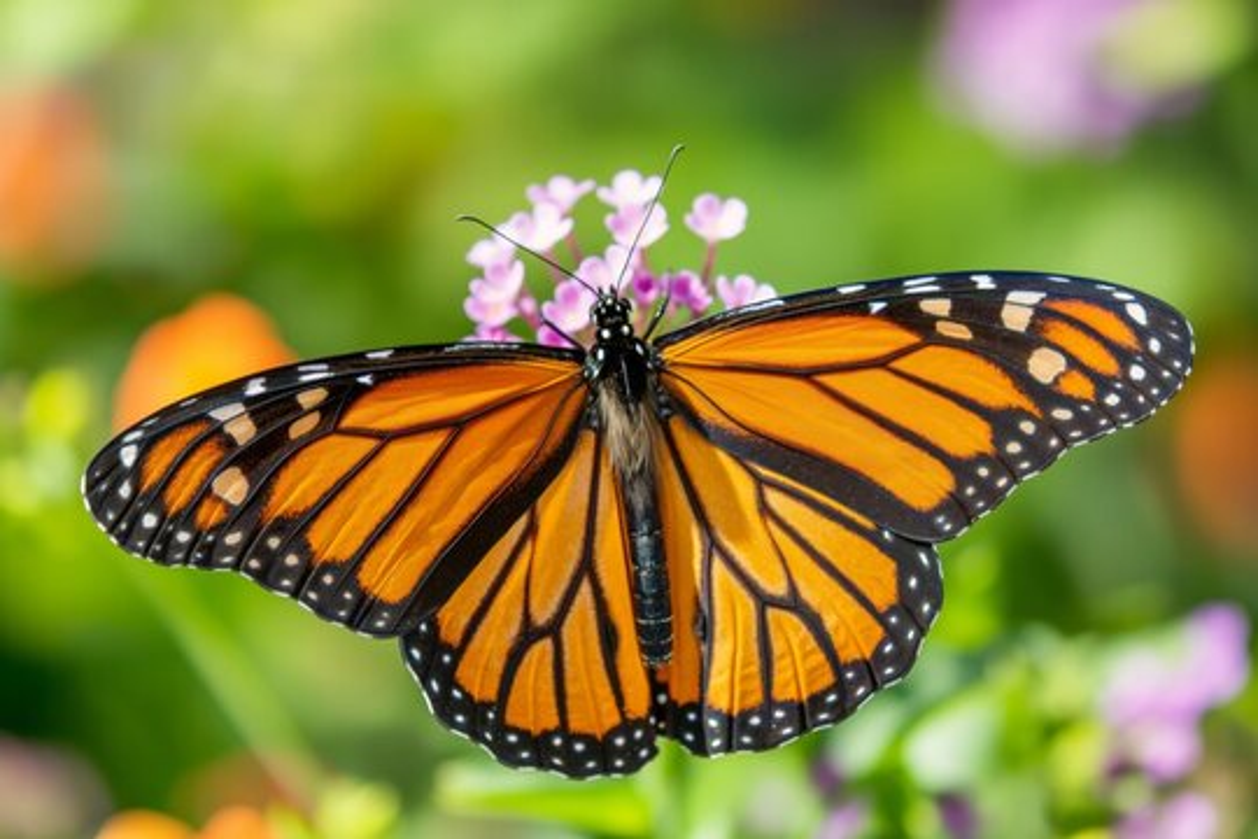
**Question:** How long is the monarch butterfly please?
Options: 5 centimetres | 18 centimetres | 9 centimetres | 34 centimetres
**Answer:** 9 centimetres

**Question:** From the camera, how far is the monarch butterfly?
Options: 208 centimetres | 53 centimetres | 27 centimetres | 105 centimetres
**Answer:** 27 centimetres

